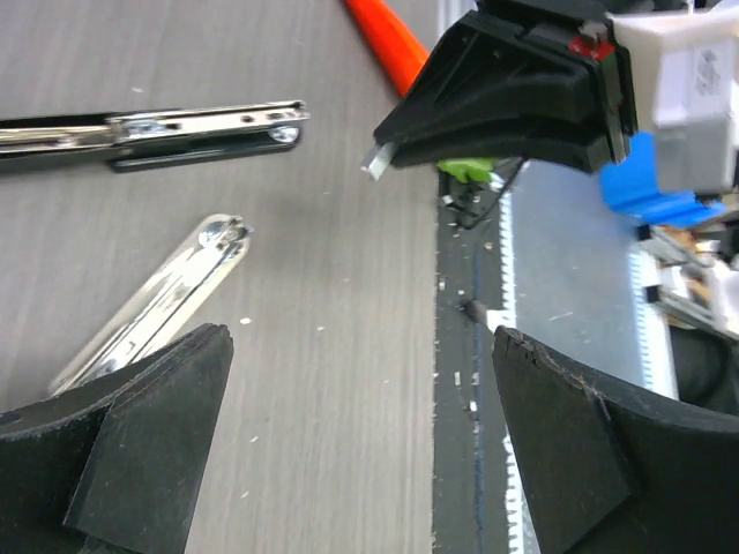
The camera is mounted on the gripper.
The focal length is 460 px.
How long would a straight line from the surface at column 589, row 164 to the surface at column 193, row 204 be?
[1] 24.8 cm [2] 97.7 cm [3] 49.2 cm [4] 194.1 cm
[1]
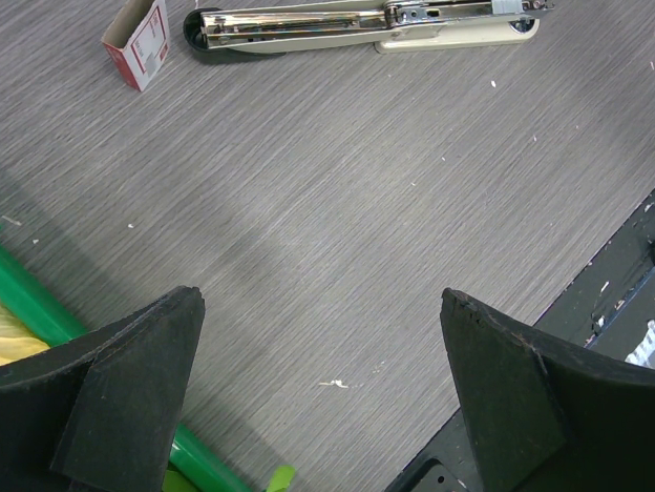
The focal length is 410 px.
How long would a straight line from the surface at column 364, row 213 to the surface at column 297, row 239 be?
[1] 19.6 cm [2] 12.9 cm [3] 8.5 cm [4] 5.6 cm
[4]
